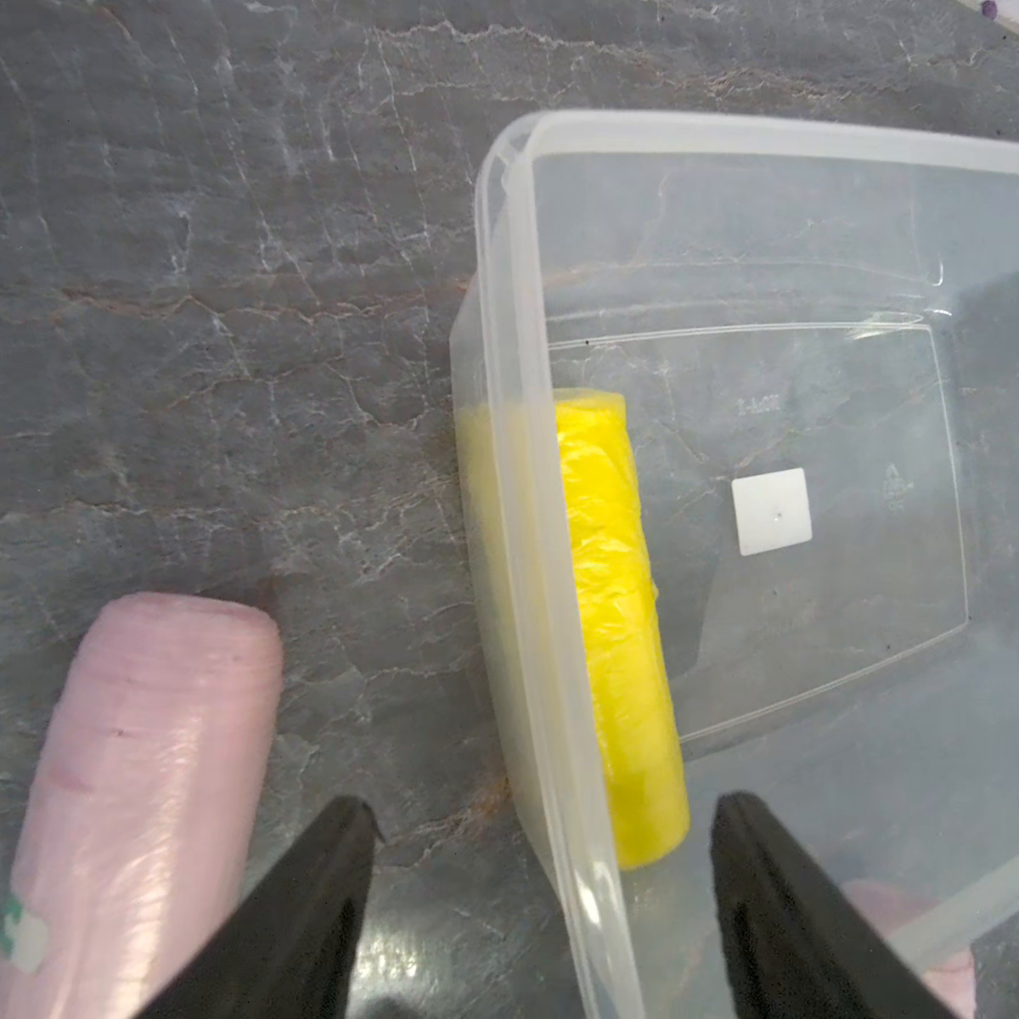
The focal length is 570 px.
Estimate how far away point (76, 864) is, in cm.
11.8
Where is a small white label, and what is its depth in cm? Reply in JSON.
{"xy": [773, 497], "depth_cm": 24.7}
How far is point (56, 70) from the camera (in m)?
0.160
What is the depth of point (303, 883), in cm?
7.2
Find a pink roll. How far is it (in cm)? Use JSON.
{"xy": [132, 847], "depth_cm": 12.2}
